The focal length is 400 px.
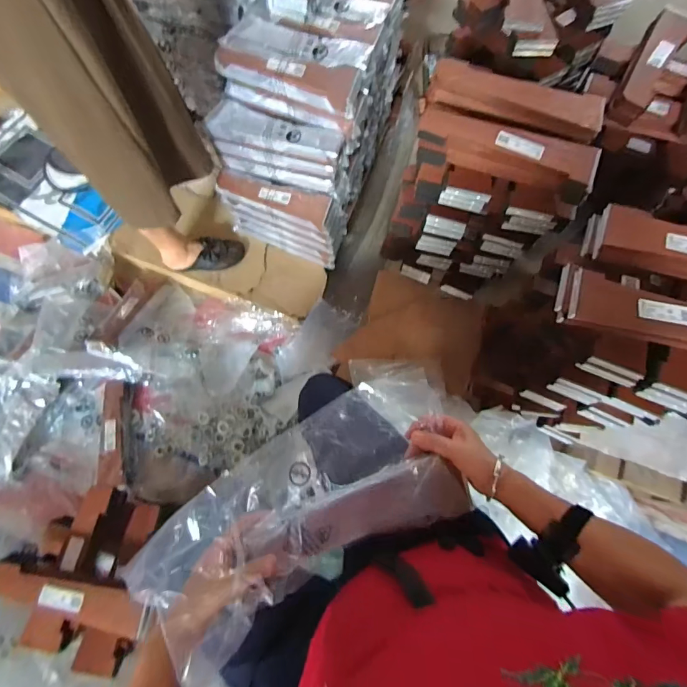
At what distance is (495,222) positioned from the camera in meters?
0.803

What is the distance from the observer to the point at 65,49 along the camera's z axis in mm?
559

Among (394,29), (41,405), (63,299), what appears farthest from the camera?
(63,299)

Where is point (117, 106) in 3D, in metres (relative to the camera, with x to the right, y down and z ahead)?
(-0.369, -0.387, 0.646)

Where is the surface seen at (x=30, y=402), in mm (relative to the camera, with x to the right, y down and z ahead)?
(-799, 150, 1009)

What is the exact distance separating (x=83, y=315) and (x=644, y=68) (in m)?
1.414

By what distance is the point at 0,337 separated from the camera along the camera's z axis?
110.4cm

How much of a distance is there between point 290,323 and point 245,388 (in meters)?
0.219

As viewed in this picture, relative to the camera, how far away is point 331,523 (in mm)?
476

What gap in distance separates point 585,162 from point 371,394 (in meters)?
0.526

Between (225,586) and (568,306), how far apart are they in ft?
1.899

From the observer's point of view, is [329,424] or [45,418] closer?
[329,424]

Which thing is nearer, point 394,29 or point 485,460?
point 485,460

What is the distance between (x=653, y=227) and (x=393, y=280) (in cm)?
57.5

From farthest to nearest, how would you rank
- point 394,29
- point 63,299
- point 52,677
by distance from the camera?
point 63,299 → point 394,29 → point 52,677

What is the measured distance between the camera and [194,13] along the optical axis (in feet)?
2.944

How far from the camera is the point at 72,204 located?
1.187 metres

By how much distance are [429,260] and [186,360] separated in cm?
71.9

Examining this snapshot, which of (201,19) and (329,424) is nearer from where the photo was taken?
(329,424)

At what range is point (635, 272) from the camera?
630mm

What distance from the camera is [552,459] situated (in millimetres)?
934

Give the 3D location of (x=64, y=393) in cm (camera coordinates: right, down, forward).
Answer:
(-75.1, 13.3, 106.5)

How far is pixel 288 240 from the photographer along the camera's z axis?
108.8 cm
